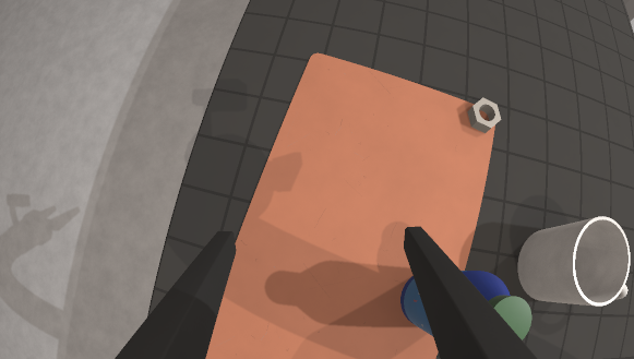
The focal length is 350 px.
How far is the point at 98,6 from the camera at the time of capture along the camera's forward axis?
1211mm

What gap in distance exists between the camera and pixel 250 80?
0.385 metres

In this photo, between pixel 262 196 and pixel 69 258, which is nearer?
pixel 262 196

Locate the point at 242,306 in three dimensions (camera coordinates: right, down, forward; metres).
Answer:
(-0.072, 0.125, 0.326)

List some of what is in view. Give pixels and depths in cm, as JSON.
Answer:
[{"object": "mug", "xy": [593, 263], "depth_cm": 28.9}, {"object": "nut", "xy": [488, 110], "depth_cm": 36.4}]

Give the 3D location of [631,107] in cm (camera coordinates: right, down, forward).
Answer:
(47.8, -10.1, 37.6)

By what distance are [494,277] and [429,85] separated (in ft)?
0.793

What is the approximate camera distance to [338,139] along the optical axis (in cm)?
36.5

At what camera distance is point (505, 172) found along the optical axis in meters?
0.356

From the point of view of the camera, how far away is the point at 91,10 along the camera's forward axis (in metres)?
1.208

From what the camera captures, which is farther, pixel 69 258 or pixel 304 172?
pixel 69 258

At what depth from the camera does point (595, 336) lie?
0.306 m

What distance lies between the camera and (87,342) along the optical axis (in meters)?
0.900

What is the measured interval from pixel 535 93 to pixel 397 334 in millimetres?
333

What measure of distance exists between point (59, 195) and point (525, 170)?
4.355 feet

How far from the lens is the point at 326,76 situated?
0.382 m

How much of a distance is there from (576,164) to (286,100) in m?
0.366
